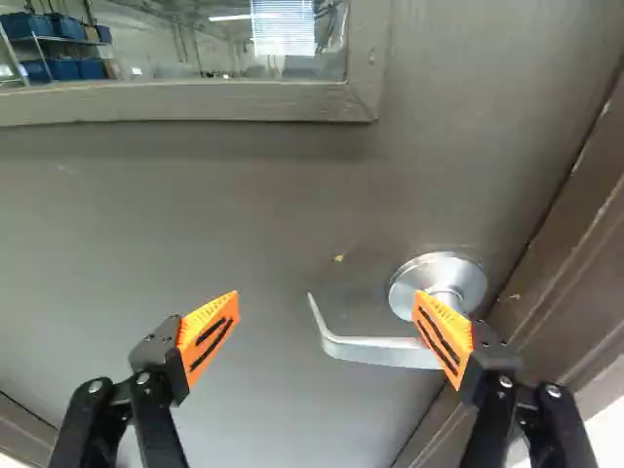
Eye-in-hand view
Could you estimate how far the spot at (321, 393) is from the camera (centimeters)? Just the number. 33.3
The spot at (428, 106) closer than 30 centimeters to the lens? Yes.
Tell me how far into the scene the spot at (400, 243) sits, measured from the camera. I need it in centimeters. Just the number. 20.2
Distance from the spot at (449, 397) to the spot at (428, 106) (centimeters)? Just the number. 34.1
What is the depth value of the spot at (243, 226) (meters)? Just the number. 0.205
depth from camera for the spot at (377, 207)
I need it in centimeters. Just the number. 18.7
